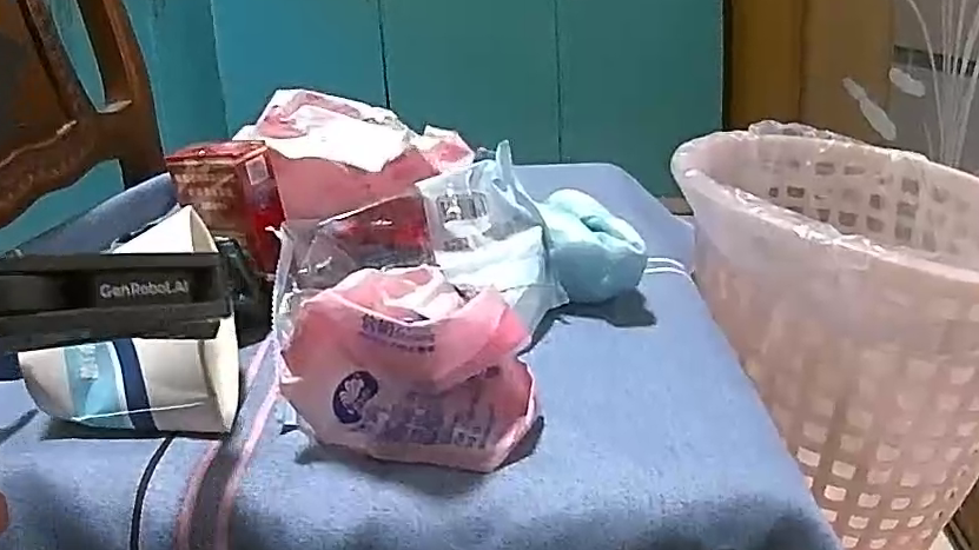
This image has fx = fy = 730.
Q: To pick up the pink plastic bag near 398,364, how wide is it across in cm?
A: 8.6 cm.
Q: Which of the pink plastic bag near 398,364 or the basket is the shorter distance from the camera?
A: The pink plastic bag.
